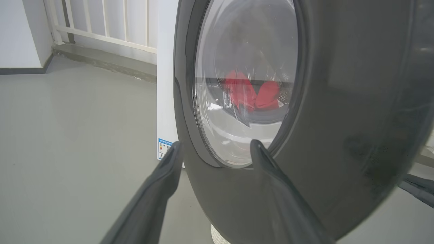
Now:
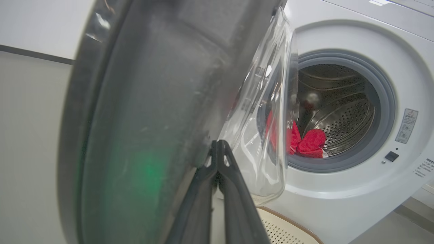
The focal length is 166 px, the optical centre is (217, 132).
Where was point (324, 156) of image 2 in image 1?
[280, 105]
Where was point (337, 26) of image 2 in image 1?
out of view
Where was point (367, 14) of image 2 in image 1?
out of view
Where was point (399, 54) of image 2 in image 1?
out of view
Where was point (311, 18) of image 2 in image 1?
out of view
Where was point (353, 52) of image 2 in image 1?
out of view
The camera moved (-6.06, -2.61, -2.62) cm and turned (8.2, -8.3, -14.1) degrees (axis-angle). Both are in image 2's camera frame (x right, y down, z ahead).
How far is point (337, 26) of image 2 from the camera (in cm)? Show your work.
Match in image 1: out of view, so can't triangulate
Depth by eye: about 38.2 cm
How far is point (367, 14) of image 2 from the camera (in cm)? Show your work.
Match in image 1: out of view, so can't triangulate
Depth by eye: about 34.6 cm
